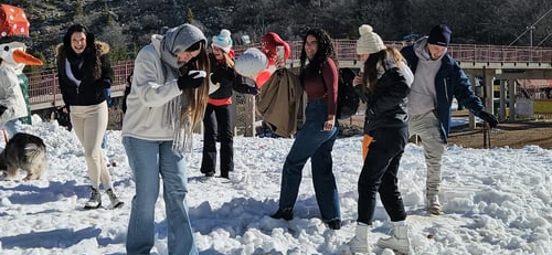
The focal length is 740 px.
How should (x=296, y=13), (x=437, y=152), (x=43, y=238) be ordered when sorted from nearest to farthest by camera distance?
(x=43, y=238) → (x=437, y=152) → (x=296, y=13)

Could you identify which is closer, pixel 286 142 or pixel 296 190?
pixel 296 190

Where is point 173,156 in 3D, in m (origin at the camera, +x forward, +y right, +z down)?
(4.93, -0.68, 0.19)

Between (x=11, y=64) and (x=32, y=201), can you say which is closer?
(x=32, y=201)

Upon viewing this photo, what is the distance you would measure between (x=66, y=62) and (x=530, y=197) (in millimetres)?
4886

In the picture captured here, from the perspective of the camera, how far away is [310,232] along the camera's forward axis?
20.9 feet

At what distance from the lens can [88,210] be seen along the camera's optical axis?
6.90 m

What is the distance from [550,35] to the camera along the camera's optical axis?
47.1m

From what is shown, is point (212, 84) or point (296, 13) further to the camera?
point (296, 13)

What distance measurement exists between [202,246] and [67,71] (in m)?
2.22

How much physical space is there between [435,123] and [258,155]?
5.22m

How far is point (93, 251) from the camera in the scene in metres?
5.47

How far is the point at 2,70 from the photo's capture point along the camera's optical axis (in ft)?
28.4

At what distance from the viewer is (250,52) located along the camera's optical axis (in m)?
5.45

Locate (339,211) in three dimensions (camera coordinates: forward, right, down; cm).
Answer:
(654, 56, 73)

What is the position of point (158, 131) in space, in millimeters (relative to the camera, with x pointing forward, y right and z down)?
(4817, -772, 26)

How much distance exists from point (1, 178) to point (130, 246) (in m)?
4.15

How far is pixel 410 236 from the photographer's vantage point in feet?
20.3

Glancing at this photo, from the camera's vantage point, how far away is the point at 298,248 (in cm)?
581

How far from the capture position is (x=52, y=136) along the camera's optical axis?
1294cm

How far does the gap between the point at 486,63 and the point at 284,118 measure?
27888mm

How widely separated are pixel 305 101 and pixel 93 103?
2.03 m

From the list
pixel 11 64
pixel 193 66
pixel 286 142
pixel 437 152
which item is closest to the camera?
pixel 193 66
